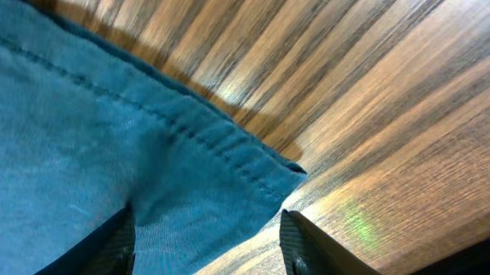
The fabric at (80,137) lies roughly 5.1 centimeters from the fingertips.
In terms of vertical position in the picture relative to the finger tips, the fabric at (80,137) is further up.
